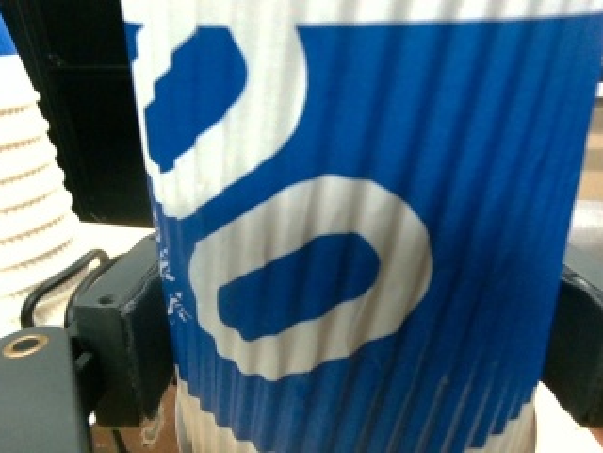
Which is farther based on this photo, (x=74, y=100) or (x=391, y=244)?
(x=74, y=100)

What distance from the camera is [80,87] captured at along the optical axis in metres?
1.334

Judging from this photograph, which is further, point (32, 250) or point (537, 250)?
point (32, 250)

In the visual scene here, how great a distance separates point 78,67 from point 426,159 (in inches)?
60.55

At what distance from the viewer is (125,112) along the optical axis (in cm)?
134.5

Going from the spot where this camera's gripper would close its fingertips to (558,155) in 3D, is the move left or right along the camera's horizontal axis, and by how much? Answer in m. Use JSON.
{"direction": "right", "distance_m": 0.017}

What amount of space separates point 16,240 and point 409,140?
0.242 metres

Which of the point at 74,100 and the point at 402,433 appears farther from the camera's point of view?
the point at 74,100

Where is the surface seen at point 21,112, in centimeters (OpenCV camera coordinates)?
(-14.4, -5.9, 21.3)

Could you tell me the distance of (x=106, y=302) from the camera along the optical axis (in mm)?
67

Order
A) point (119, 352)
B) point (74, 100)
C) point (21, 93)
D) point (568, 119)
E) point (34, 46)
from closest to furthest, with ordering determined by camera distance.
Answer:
1. point (568, 119)
2. point (119, 352)
3. point (21, 93)
4. point (34, 46)
5. point (74, 100)

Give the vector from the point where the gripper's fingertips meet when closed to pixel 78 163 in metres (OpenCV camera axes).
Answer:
(-0.786, -0.226, 1.323)

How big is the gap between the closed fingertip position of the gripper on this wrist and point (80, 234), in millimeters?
210

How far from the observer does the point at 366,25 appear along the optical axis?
3.8 centimetres

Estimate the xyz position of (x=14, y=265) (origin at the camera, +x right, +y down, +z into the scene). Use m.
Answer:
(-0.153, 0.021, 0.220)

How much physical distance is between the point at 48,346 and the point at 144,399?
1.7 centimetres

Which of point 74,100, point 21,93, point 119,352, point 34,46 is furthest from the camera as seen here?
point 74,100

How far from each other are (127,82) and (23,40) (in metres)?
0.297

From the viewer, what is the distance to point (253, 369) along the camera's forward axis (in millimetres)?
54

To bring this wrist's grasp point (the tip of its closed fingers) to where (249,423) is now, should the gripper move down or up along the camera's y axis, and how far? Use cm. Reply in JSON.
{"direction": "down", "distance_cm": 2.1}

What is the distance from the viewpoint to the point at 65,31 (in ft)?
4.142

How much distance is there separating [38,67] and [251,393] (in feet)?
5.055

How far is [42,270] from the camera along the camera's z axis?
232 mm

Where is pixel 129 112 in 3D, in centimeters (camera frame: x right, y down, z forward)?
(-56.1, -37.2, 134.4)

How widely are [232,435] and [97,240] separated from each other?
55.8 cm

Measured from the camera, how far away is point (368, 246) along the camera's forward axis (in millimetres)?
45

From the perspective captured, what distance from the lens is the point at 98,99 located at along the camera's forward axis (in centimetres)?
133.9
